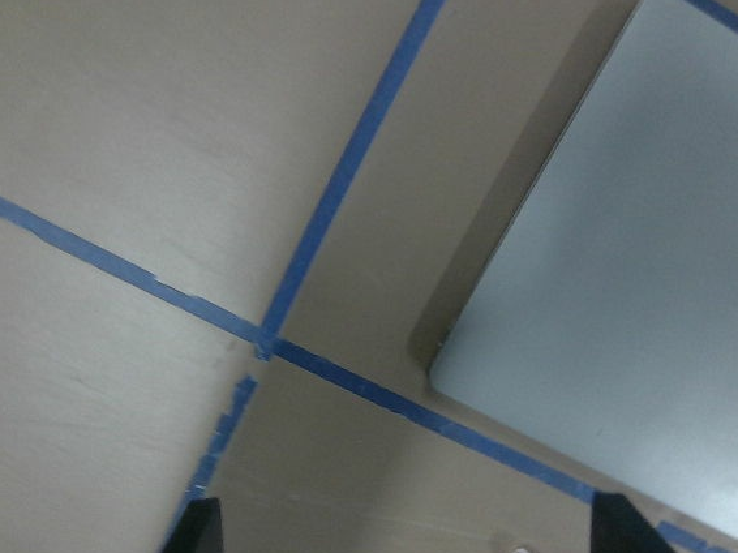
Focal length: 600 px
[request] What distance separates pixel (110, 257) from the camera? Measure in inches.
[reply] 11.9 inches
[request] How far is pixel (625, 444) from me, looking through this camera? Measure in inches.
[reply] 12.5 inches
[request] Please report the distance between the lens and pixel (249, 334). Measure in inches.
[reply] 12.3 inches
